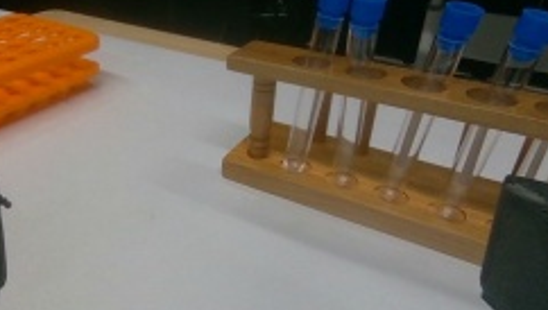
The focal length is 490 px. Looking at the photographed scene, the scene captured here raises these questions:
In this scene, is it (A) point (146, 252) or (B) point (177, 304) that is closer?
(B) point (177, 304)

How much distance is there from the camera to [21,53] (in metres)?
0.379

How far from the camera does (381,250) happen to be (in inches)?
11.10

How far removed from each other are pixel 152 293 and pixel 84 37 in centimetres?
27.4

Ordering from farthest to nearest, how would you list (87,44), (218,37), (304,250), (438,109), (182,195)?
(218,37) → (87,44) → (182,195) → (304,250) → (438,109)

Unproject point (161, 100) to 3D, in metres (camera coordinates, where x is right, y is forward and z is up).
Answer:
(-0.099, 0.425, 0.048)

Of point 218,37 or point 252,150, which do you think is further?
point 218,37

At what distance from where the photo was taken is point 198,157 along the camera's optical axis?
1.145 ft

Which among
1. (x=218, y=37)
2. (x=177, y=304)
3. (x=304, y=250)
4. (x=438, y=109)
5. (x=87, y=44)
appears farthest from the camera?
(x=218, y=37)

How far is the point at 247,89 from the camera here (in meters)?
0.459

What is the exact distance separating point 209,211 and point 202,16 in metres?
1.425

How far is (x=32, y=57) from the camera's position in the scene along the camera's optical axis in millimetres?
370

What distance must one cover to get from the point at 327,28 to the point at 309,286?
0.136 metres

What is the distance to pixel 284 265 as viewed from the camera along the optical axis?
26.3cm

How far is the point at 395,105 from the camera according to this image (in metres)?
0.260

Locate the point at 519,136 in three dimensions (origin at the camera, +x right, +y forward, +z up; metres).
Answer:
(0.185, 0.412, 0.014)

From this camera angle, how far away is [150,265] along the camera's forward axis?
25.3 cm

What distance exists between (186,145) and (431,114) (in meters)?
0.176

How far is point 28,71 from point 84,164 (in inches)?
3.94

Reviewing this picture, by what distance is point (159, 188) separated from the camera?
313mm

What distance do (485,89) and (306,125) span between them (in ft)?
0.308

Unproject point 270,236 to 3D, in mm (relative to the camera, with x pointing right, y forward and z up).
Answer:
(-3, 283, -46)

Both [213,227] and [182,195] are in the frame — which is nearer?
[213,227]
